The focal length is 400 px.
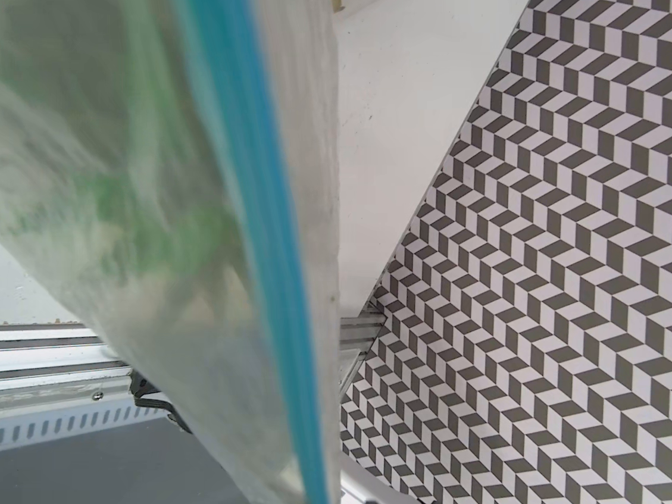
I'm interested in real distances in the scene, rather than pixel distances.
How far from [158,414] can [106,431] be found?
6.1cm

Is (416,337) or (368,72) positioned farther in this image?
(416,337)

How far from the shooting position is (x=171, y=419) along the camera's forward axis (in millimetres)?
468

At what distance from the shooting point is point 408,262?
68.6cm

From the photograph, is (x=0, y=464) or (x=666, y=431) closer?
(x=0, y=464)

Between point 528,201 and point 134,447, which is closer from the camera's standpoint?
point 134,447

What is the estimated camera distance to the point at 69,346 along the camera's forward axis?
1.113 ft

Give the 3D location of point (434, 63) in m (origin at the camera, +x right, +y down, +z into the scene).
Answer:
(0.112, -0.203, 0.486)

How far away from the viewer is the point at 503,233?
59.1cm

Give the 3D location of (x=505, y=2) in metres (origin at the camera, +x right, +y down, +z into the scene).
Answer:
(0.201, -0.280, 0.515)

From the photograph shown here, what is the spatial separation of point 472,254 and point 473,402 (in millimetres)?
207

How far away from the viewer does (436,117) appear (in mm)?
548

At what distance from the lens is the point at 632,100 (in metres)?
0.508

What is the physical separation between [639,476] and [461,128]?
0.478m

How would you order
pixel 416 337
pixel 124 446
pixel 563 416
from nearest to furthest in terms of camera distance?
pixel 124 446 < pixel 563 416 < pixel 416 337

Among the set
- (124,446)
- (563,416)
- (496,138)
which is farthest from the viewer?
(496,138)

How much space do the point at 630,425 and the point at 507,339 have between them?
15.9 cm

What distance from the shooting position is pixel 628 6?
51.6cm

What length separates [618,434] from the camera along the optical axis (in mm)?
488

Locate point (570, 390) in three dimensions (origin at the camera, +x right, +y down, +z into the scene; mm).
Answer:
(297, 167, 524)

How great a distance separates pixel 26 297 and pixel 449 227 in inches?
21.64

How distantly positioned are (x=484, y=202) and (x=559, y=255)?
12.2 cm

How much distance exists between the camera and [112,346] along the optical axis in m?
0.356
